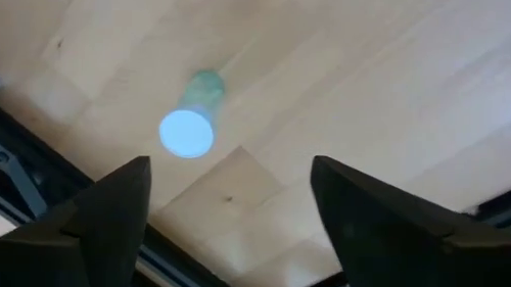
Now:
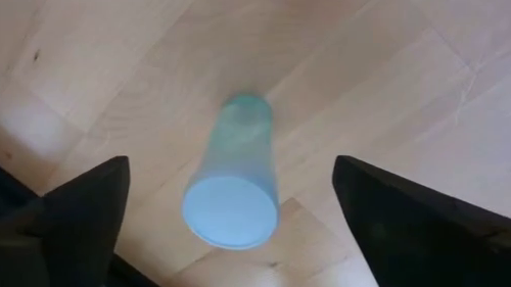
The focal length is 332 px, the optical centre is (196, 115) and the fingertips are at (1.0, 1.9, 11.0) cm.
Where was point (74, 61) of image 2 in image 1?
[86, 48]
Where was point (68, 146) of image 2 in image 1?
[79, 111]
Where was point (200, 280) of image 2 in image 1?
[176, 215]
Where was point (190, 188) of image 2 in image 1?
[162, 119]
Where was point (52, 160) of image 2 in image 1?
[67, 122]
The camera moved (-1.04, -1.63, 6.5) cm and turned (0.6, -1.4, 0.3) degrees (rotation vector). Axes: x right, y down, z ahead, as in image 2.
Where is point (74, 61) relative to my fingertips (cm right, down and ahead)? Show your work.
In image 1: (86, 48)
Lens distortion: small
With the camera's turn undone = (86, 48) rotated by (-0.6, 1.4, -0.3) degrees = (95, 53)
Parallax in x = 95 - 74 = 21 px
Pixels from centre = 95 - 196 = -101 px
Depth = (focal length * move right - pixels from centre * move ahead) / parallax = (332 * (-1.04) - (-101) * 6.5) / 21 = (-345.28 - (-656.5)) / 21 = 311.22 / 21 = 14.8 cm
Right of the camera = (x - centre x) * depth / focal length = (74 - 196) * 14.8 / 332 = -5.4 cm
Down from the camera = (y - centre y) * depth / focal length = (61 - 115) * 14.8 / 332 = -2.4 cm
From the fingertips = (right, down, depth) - fingertips = (-5.4, -2.4, 14.8) - (1.0, 1.9, 11.0) = (-6.4, -4.3, 3.8) cm
Is that point where the fingertips would close? no
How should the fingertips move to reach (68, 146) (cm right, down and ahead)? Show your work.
In image 1: (79, 111)
Lens distortion: small
With the camera's turn undone = (79, 111) rotated by (-0.6, 1.4, -0.3) degrees = (88, 115)
Parallax in y = 115 - 146 = -31 px
Pixels from centre = 115 - 115 = 0 px
Depth = (focal length * move down - pixels from centre * move ahead) / parallax = (332 * (-1.63) - 0 * 6.5) / (-31) = (-541.16 - 0) / (-31) = -541.16 / (-31) = 17.5 cm
Right of the camera = (x - centre x) * depth / focal length = (68 - 196) * 17.5 / 332 = -6.7 cm
Down from the camera = (y - centre y) * depth / focal length = (146 - 115) * 17.5 / 332 = 1.6 cm
From the fingertips = (right, down, depth) - fingertips = (-6.7, 1.6, 17.5) - (1.0, 1.9, 11.0) = (-7.7, -0.3, 6.5) cm
Is that point where the fingertips would close? no
